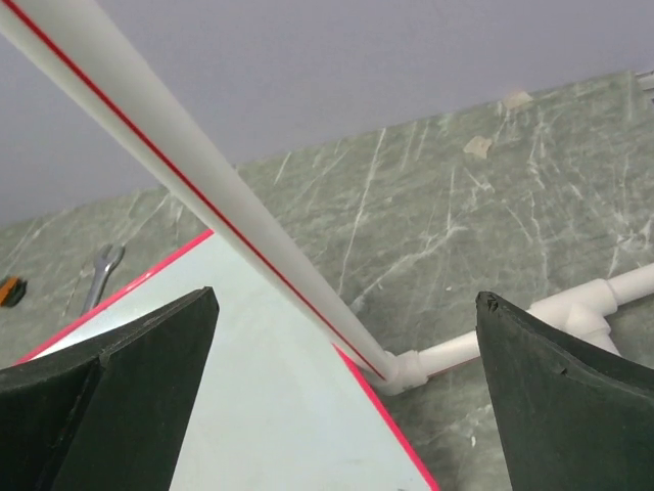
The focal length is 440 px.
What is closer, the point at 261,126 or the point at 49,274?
the point at 261,126

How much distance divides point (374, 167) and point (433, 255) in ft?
0.552

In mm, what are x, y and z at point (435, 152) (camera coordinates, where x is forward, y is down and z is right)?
(578, -123, 145)

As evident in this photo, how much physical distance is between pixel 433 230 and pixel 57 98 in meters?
0.539

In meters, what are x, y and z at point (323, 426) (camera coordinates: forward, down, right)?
(0.358, 0.145, -0.002)

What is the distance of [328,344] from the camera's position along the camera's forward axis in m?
0.365

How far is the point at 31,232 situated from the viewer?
828mm

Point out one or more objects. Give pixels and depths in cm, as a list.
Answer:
- white pipe [194, 174]: 17.2 cm

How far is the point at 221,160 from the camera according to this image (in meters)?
0.182

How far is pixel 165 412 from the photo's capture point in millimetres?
113

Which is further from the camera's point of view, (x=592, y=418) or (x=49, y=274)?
(x=49, y=274)

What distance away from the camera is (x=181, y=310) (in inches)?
4.82

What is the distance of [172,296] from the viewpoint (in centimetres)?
38.2

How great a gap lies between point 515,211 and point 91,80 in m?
0.454

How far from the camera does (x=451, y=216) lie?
51.8 centimetres

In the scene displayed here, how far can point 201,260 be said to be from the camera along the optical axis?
384mm

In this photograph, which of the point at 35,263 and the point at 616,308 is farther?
the point at 35,263

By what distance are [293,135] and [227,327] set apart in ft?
1.224
